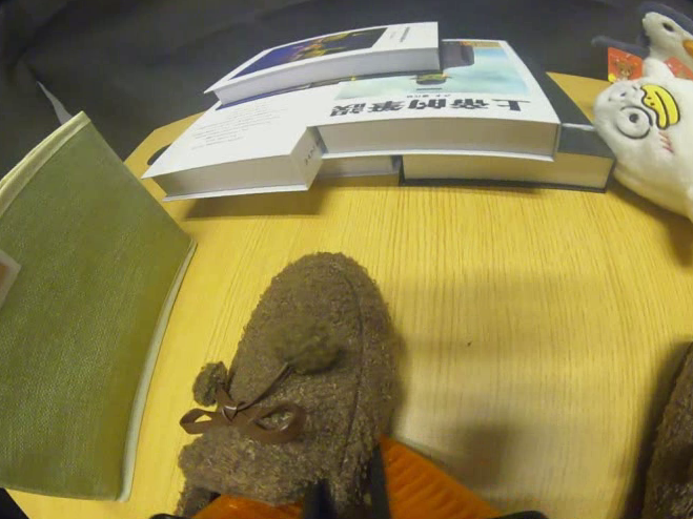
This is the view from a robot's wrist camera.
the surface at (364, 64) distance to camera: 0.259 m.
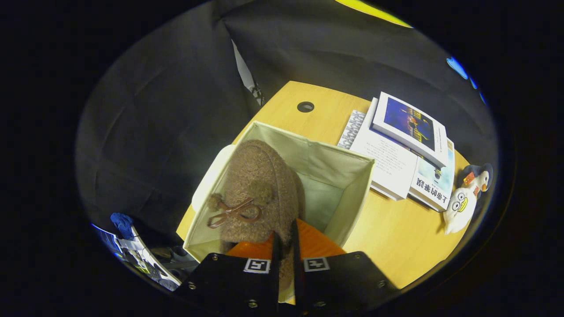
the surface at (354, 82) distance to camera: 0.417 m.
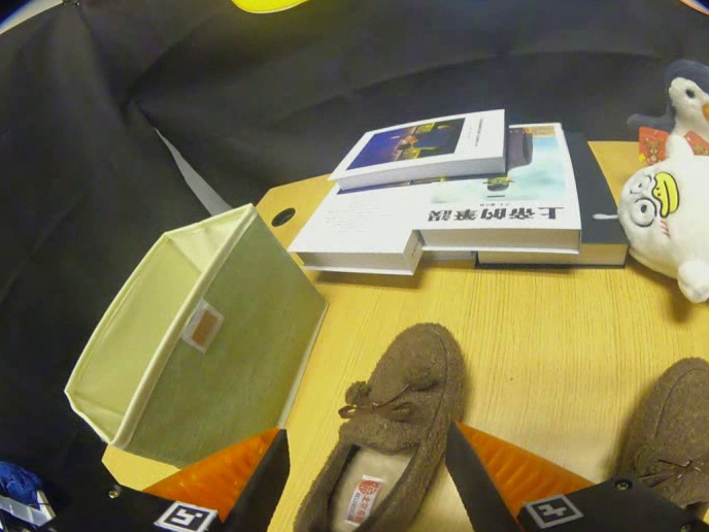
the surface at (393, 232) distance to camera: 0.354 m.
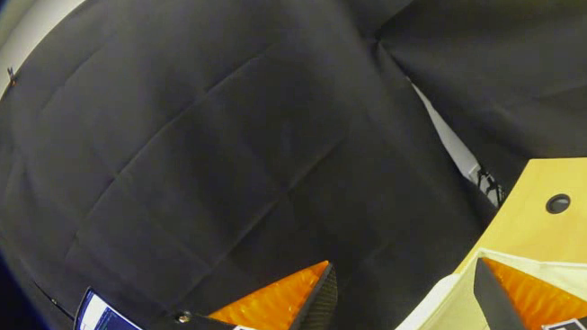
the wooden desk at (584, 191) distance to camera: 0.368 m.
